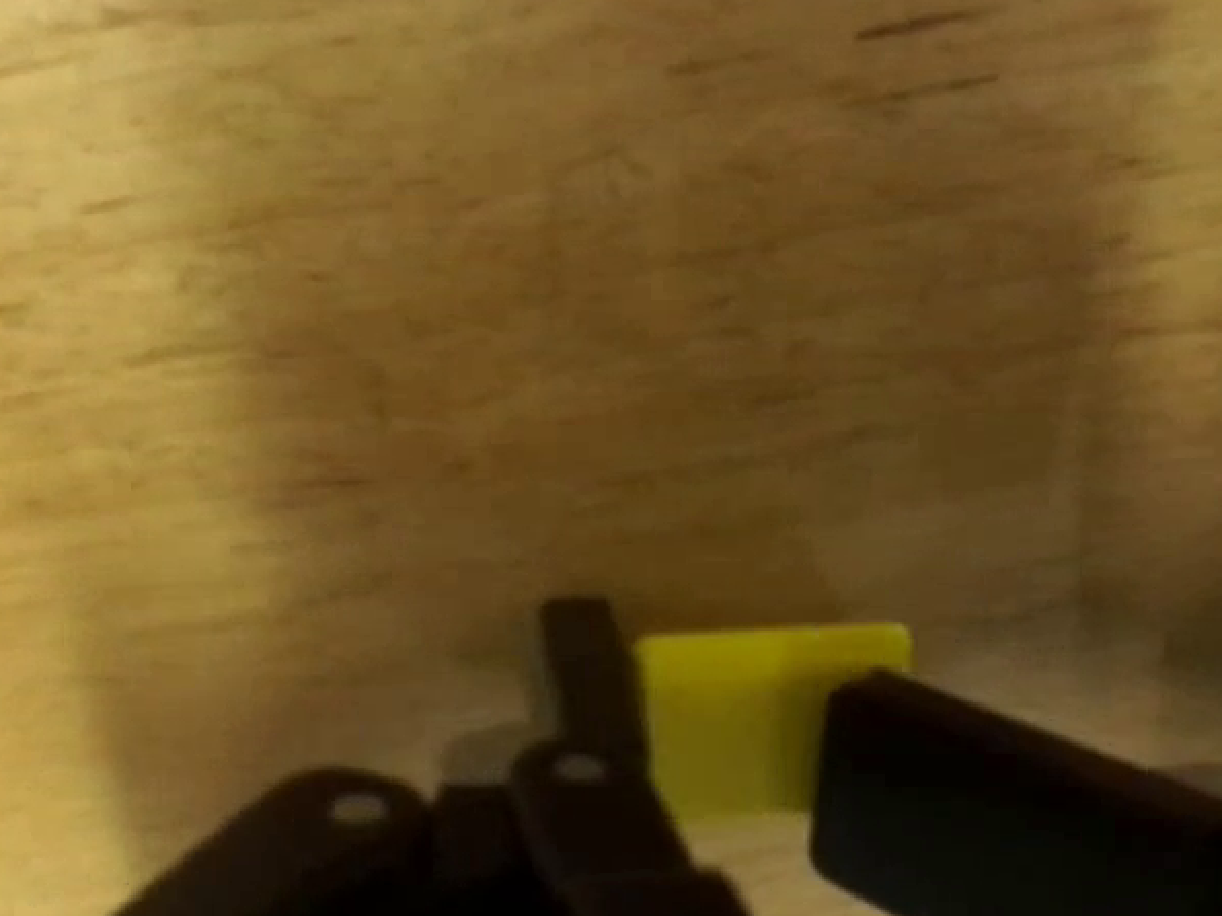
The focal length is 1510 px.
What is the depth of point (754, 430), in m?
0.157
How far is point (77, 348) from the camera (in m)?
0.152
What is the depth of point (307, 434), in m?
0.156
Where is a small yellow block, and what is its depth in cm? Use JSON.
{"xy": [736, 682], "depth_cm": 15.5}
